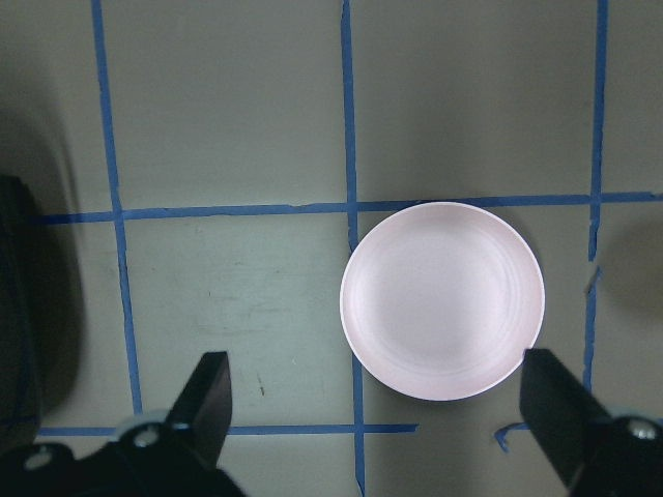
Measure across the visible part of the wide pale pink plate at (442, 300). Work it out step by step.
True size ≈ 19.9 cm
Edge pixels: (385, 384), (497, 217)
Size in the image = √((497 − 385)² + (384 − 217)²) = 201 px
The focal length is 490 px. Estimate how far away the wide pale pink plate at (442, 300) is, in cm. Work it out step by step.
Depth = focal length × true size ÷ size in the image = 490 × 19.9 ÷ 201 = 48.5 cm
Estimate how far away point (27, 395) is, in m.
0.468
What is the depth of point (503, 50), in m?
0.460
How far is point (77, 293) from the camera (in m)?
0.510
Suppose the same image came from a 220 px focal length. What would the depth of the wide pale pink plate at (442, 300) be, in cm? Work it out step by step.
Depth = focal length × true size ÷ size in the image = 220 × 19.9 ÷ 201 = 21.8 cm
